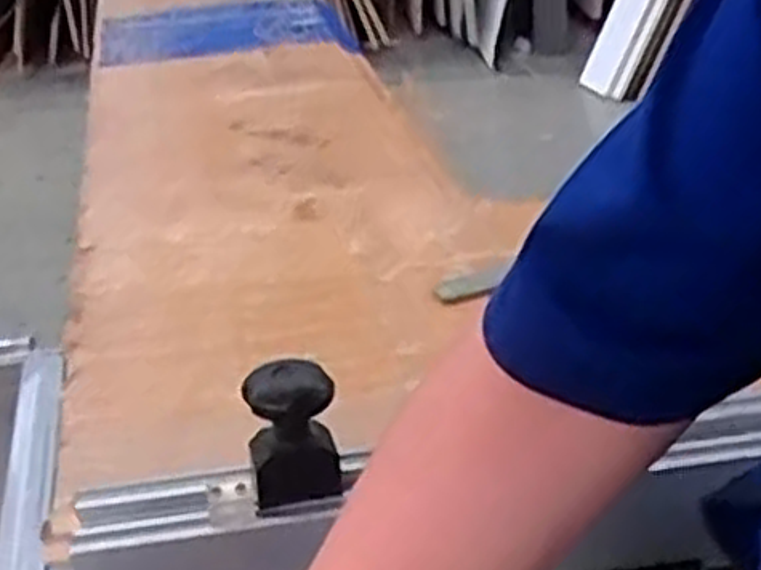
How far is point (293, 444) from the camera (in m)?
0.561
